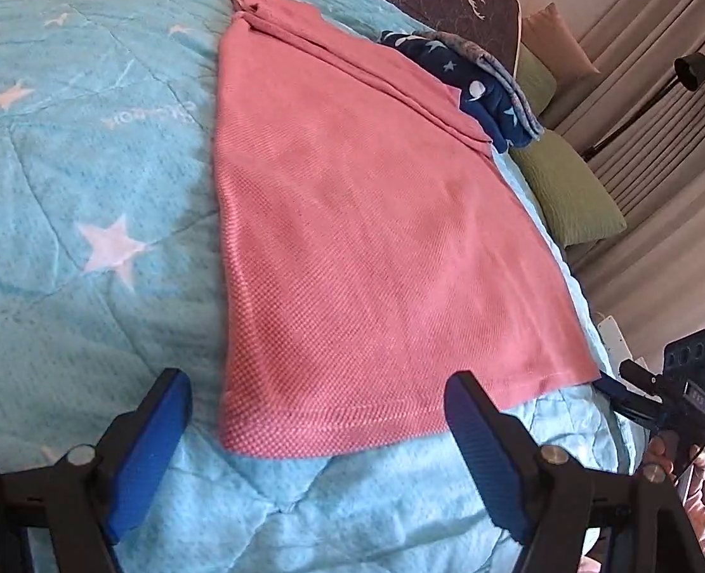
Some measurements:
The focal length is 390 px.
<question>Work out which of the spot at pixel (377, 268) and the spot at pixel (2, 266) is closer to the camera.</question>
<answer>spot at pixel (2, 266)</answer>
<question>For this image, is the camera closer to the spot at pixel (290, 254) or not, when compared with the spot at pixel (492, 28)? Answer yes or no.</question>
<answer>yes</answer>
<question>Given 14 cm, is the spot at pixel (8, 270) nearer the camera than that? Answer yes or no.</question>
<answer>yes</answer>
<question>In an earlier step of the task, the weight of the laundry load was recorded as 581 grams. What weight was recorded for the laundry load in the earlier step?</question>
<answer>The recorded weight of the laundry load was 581 grams.</answer>
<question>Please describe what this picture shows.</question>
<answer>The picture shows a pink textured cloth spread out on a bed with a light blue star-patterned covering, with a gripper in the foreground.</answer>
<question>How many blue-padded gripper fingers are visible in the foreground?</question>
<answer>Two fingers</answer>
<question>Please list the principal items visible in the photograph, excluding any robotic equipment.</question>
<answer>The items in view are a pink cloth, a light blue star-patterned quilt, folded dark blue fabric, cushions and curtains.</answer>
